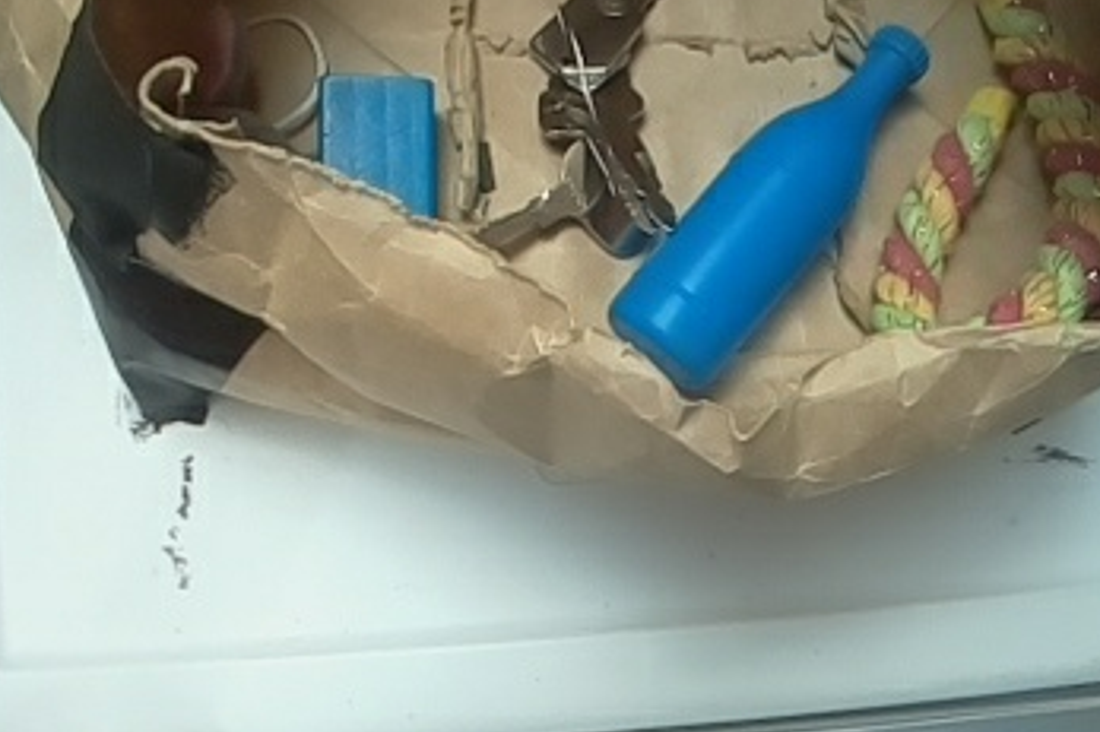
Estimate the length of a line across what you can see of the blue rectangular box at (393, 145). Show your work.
Real size ≈ 2.9 cm
Edges: (321, 145), (435, 145)
Size in pixels = 435 - 321 = 114 px
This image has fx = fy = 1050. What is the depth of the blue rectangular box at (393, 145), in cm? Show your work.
Distance = focal length * real size / size in pixels = 1050 * 2.9 / 114 = 26.7 cm
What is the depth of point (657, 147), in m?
0.290
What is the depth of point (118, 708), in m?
0.282
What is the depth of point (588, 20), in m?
0.286
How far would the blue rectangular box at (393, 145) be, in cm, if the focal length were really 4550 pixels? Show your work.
Distance = focal length * real size / size in pixels = 4550 * 2.9 / 114 = 115.7 cm
